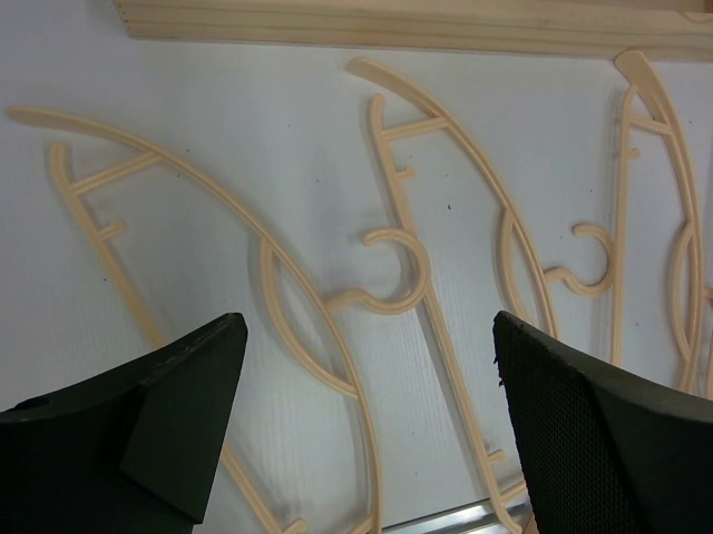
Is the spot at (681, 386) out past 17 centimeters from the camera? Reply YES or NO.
YES

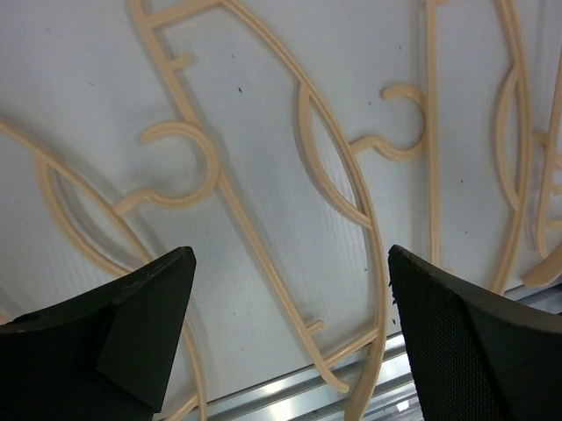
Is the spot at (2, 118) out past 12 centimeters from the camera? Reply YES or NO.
YES

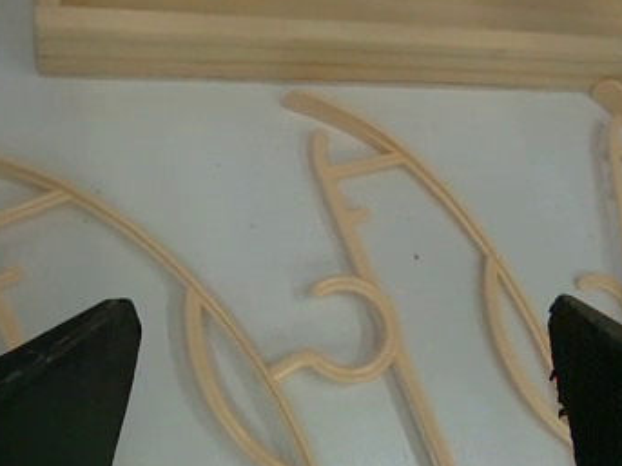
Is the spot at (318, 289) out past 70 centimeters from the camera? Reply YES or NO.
NO

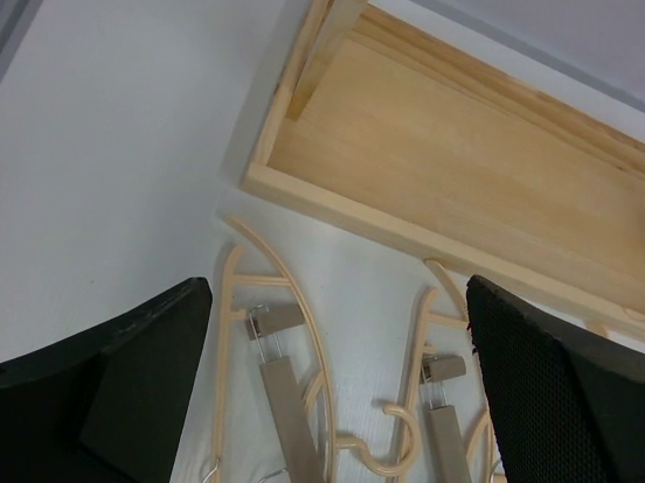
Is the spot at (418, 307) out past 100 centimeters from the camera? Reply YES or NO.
NO

